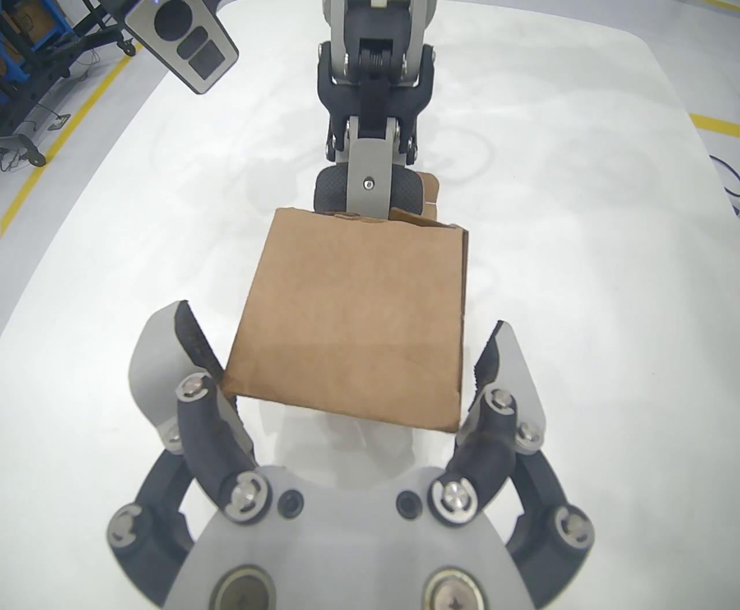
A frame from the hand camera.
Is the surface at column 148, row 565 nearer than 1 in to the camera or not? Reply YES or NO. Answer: NO
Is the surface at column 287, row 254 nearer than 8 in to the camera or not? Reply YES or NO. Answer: YES
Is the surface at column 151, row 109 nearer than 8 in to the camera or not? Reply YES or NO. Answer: NO
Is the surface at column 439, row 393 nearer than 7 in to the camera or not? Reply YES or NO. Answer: YES
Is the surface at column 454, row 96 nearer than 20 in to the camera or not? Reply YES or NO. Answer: YES
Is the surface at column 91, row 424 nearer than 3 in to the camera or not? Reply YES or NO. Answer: NO
